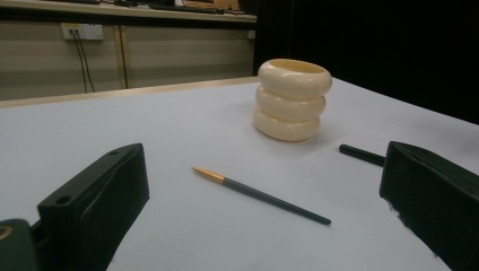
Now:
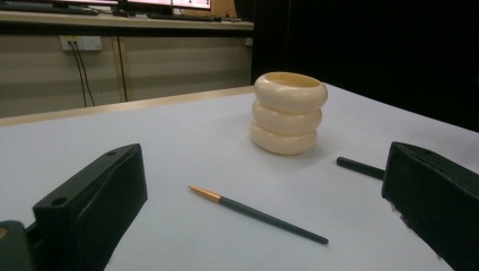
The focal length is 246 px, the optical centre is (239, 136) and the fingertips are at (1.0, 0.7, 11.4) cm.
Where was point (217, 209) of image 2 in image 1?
[221, 190]
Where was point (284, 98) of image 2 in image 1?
[288, 83]
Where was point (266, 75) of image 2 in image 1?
[270, 61]
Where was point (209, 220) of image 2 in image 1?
[213, 200]
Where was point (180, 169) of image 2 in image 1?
[183, 153]
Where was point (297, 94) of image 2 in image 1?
[302, 79]
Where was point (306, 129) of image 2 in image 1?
[310, 115]
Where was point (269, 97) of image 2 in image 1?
[273, 82]
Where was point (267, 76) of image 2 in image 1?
[271, 62]
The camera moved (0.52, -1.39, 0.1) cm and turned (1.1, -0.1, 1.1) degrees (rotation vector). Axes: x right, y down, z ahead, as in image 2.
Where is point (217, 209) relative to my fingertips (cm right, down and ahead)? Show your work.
Match in image 1: (221, 190)
Lens distortion: small
Without the rotation = (221, 190) rotated by (-1.1, 0.1, -1.1) degrees = (222, 195)
Parallax in y = 195 - 209 = -14 px
Pixels from centre = 195 - 136 = 59 px
Depth = (focal length × move down - pixels from centre × move ahead) / parallax = (246 × (-1.39) - 59 × 0.1) / (-14) = (-341.94 - 5.9) / (-14) = -347.84 / (-14) = 24.8 cm
Right of the camera = (x - centre x) × depth / focal length = (217 - 239) × 24.8 / 246 = -2.2 cm
Down from the camera = (y - centre y) × depth / focal length = (209 - 136) × 24.8 / 246 = 7.4 cm
From the fingertips = (right, down, depth) - fingertips = (-2.2, 7.4, 24.8) - (1.0, 0.7, 11.4) = (-3.2, 6.7, 13.4) cm
Is that point where the fingertips would close? no
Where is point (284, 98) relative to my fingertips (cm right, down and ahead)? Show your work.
Match in image 1: (288, 83)
Lens distortion: small, but the point shifts too little to triangulate reliably
Depth ≈ 31.1 cm
Right of the camera = (x - centre x) × depth / focal length = (284 - 239) × 31.1 / 246 = 5.7 cm
Down from the camera = (y - centre y) × depth / focal length = (98 - 136) × 31.1 / 246 = -4.8 cm
From the fingertips = (right, down, depth) - fingertips = (5.7, -4.8, 31.1) - (1.0, 0.7, 11.4) = (4.7, -5.5, 19.7) cm
Is that point where the fingertips would close? no
